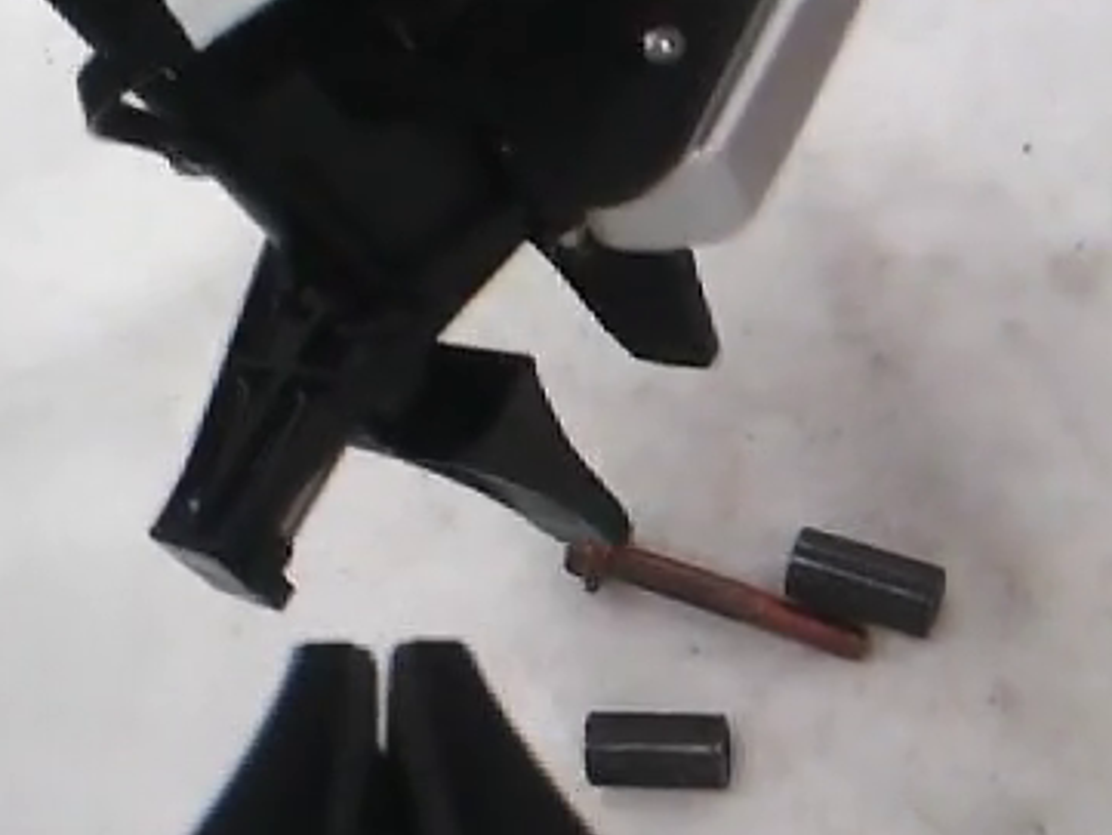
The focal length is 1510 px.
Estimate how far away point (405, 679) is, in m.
0.11
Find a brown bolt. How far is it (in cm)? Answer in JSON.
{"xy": [636, 568], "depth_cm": 37.8}
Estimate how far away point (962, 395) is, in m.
0.37
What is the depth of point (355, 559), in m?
0.42
